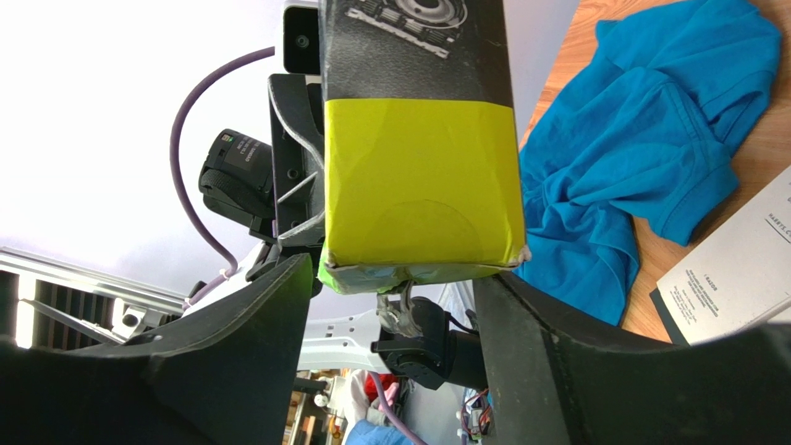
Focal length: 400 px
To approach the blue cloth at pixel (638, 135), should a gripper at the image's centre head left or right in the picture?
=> right
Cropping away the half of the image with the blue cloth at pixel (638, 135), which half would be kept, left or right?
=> left
